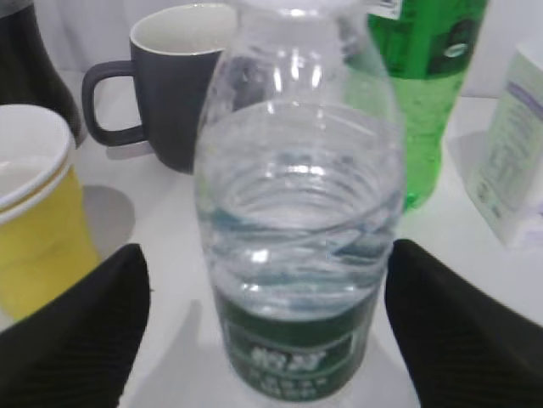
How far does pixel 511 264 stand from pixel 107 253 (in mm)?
203

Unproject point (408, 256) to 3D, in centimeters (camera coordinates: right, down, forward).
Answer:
(3.5, 1.7, 10.7)

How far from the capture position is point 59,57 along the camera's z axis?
39.8 centimetres

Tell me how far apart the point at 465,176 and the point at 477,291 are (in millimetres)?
186

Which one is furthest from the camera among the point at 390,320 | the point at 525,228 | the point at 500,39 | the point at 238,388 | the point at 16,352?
the point at 500,39

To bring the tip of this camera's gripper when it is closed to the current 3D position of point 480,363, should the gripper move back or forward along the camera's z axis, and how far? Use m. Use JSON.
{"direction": "back", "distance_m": 0.048}

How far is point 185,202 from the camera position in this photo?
0.806 feet

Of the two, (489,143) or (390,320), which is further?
(489,143)

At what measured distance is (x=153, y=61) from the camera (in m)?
0.23

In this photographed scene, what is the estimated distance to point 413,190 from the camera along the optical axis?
0.726 ft

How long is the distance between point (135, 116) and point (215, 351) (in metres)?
0.21

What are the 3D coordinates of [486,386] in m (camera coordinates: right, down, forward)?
(0.036, 0.034, 0.072)

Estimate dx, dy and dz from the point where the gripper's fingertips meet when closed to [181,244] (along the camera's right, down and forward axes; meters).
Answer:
(-0.048, 0.004, 0.101)

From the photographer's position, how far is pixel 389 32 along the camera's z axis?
17.0cm

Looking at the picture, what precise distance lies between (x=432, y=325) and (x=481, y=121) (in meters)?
0.25

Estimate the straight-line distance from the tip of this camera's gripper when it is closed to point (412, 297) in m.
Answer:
0.04

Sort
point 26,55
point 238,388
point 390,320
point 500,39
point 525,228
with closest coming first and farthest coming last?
point 390,320, point 238,388, point 525,228, point 26,55, point 500,39

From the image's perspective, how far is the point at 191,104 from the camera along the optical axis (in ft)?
0.77

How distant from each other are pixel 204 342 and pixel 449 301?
122 mm

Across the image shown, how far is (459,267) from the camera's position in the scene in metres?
0.20

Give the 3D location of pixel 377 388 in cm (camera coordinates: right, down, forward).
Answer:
(3.9, 7.6, 16.0)

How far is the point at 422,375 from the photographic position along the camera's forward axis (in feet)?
0.33

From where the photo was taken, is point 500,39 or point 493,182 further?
point 500,39

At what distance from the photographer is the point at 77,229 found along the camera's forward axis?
0.569 feet

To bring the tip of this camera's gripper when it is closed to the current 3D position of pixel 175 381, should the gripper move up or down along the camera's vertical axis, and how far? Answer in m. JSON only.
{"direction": "down", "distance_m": 0.051}

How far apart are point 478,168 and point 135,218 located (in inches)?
7.69
